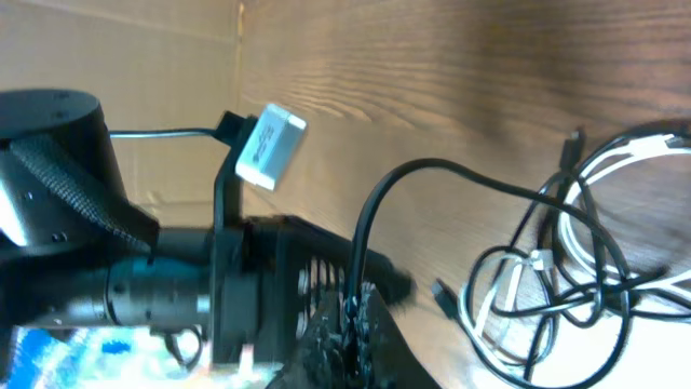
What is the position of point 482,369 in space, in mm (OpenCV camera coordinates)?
(130, 164, 324)

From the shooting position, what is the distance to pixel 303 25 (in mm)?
571

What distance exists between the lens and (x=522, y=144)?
285mm

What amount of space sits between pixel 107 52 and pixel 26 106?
2.220 feet

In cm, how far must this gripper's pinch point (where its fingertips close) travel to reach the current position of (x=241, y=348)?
9.4

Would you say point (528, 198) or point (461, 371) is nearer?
point (528, 198)

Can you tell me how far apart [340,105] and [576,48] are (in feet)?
0.98

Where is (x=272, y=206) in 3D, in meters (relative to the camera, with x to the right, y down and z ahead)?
(-0.140, 0.028, 0.703)

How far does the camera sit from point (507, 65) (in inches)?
11.50

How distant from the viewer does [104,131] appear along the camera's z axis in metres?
0.17

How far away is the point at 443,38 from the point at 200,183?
27.99 inches

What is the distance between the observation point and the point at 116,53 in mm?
704

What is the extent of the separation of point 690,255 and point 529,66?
0.544ft

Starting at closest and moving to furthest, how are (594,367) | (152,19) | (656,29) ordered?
(656,29), (594,367), (152,19)

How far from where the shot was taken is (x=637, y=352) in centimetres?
22.8

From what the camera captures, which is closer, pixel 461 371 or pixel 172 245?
pixel 172 245

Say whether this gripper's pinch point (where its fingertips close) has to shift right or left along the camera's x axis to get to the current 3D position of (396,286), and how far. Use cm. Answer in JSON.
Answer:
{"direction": "right", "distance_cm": 3.0}

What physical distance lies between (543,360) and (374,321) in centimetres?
27.9

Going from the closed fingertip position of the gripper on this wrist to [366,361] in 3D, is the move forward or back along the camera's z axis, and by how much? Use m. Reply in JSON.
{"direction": "back", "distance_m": 0.035}

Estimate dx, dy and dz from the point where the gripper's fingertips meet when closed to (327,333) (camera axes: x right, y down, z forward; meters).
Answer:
(-0.003, -0.008, -0.027)

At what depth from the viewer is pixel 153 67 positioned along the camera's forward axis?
2.445 ft

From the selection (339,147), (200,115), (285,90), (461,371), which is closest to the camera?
(461,371)

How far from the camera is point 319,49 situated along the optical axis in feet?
1.76

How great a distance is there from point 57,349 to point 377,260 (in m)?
0.93

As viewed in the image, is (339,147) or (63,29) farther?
(63,29)

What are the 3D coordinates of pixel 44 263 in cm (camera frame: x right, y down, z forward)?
(-14.7, 3.5, 17.1)

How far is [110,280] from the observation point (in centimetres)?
17.5
